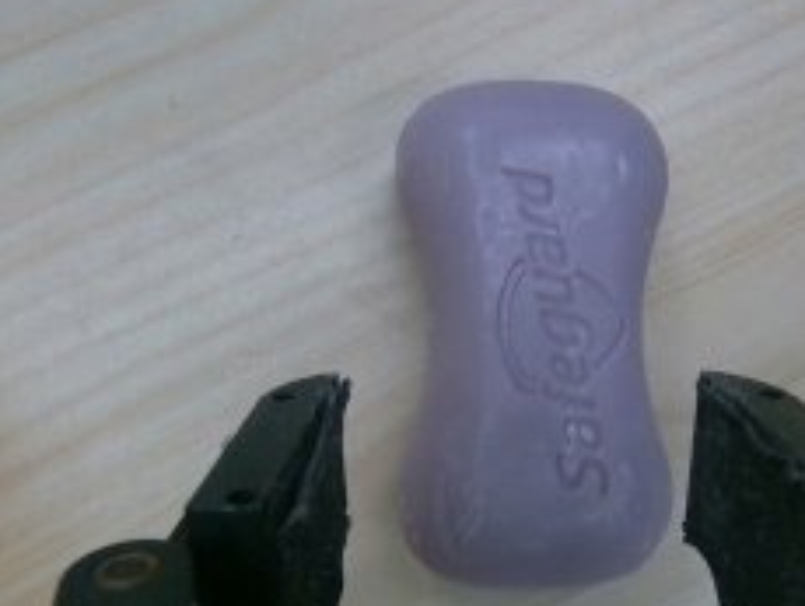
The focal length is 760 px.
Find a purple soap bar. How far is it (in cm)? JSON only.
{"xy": [533, 173], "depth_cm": 13.5}
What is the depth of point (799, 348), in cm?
17.3
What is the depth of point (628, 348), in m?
0.138
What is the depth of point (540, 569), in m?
0.135
